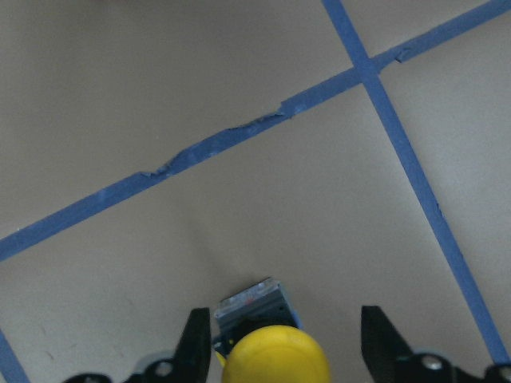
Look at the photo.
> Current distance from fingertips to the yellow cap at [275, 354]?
3.1 cm from the fingertips.
